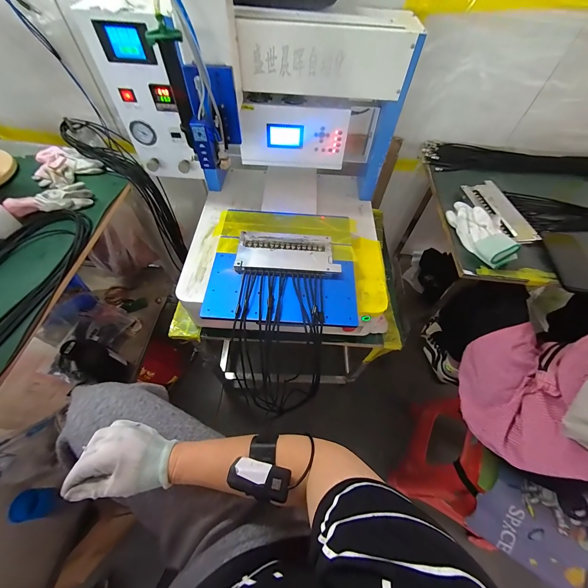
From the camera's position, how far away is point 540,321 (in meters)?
0.938

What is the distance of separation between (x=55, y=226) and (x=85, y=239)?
78mm

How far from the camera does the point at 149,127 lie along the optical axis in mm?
628

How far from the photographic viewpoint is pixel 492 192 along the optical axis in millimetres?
683

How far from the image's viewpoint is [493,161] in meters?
0.847

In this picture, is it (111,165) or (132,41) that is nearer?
(132,41)

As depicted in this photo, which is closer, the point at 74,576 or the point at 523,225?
the point at 523,225

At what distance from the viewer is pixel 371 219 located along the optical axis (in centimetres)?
71.1

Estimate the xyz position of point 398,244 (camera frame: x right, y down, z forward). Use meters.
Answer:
(0.432, -0.206, 1.110)

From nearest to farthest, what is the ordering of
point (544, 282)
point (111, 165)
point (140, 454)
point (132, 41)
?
1. point (140, 454)
2. point (132, 41)
3. point (544, 282)
4. point (111, 165)

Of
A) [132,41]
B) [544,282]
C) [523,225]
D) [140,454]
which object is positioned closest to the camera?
[140,454]

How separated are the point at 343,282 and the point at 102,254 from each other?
0.832 meters

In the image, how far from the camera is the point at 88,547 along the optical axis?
2.429 feet

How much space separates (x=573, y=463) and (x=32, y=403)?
4.359 ft

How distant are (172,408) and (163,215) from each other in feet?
1.902

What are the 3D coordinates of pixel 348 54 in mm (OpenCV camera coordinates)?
(102, -449, 502)

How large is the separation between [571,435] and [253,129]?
2.810 feet

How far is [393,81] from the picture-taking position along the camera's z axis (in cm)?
53.5

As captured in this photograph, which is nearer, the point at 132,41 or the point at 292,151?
the point at 132,41

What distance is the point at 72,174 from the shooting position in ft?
2.178

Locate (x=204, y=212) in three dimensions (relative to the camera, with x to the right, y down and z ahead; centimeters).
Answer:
(-23.9, -21.7, 71.4)

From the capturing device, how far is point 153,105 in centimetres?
58.9

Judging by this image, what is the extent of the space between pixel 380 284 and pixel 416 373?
1.106 m
